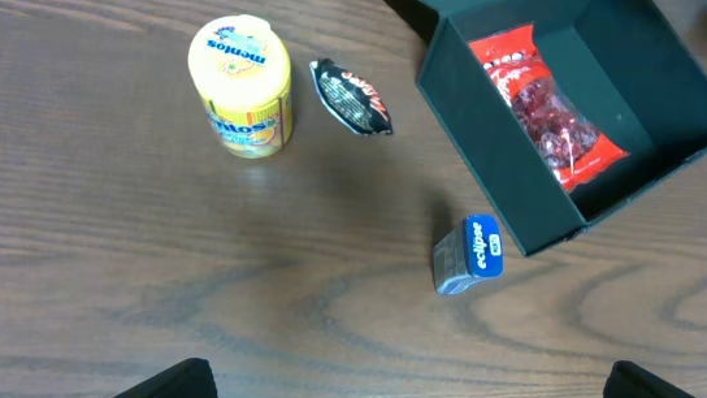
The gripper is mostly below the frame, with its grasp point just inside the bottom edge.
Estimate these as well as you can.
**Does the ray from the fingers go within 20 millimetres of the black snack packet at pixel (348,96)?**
no

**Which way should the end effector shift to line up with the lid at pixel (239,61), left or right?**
left

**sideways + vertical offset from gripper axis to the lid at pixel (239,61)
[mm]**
left 94 millimetres; up 55 millimetres

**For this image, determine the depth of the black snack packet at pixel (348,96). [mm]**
334 millimetres

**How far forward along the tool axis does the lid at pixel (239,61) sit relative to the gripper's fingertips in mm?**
185 millimetres

